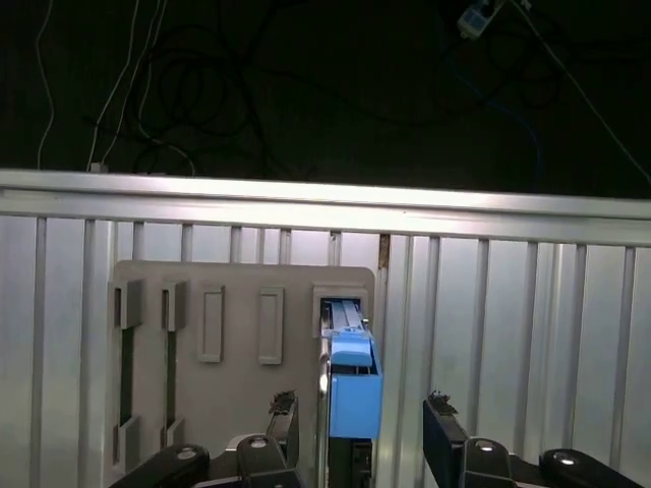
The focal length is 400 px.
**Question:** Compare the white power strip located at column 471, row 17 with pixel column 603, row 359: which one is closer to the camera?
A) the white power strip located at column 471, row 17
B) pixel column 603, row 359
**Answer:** B

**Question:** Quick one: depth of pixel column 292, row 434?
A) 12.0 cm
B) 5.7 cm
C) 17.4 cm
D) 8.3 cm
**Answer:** A

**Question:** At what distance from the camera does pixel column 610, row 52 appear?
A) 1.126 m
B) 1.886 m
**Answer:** A

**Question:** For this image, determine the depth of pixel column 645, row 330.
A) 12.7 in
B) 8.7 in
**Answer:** A

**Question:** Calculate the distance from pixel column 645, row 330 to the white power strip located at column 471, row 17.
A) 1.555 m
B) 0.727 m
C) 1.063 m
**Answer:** C

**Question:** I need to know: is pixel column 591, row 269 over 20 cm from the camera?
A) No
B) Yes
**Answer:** B

